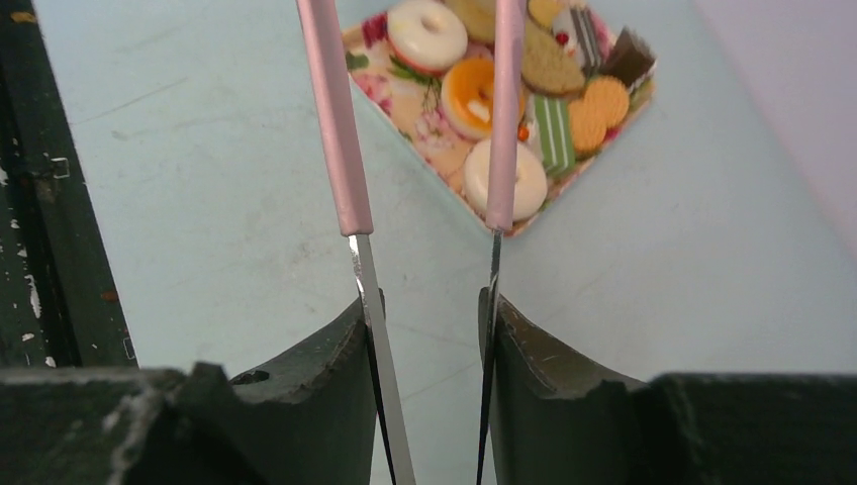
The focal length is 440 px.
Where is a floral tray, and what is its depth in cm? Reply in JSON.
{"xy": [402, 91], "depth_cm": 36.0}
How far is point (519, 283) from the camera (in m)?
0.34
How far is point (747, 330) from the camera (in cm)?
41.5
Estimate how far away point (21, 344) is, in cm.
22.3
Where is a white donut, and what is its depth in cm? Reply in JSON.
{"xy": [426, 32], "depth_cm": 34.9}
